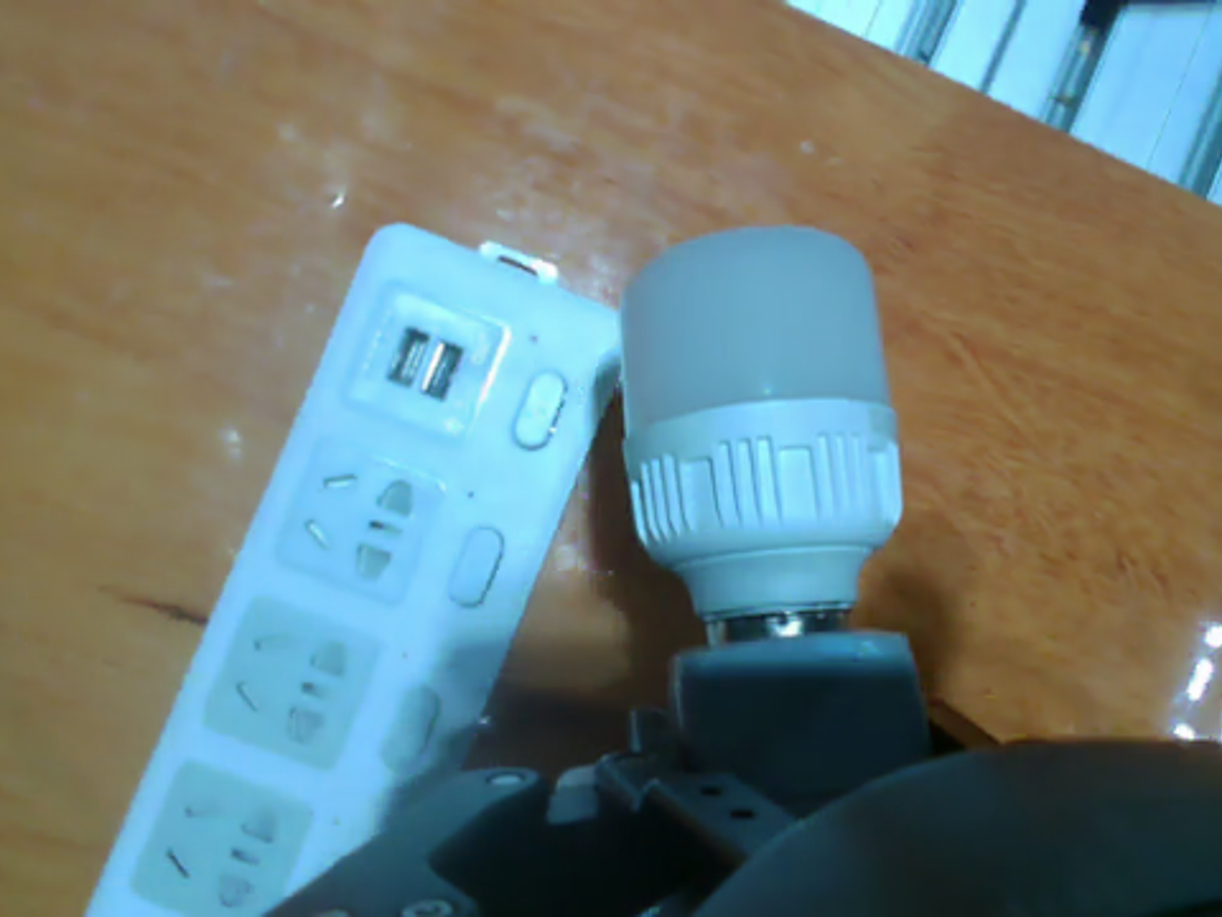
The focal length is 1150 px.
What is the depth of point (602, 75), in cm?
32.4
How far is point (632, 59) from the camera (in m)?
0.324
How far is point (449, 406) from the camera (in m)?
0.286
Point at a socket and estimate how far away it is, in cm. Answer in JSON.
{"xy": [230, 829], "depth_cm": 27.7}
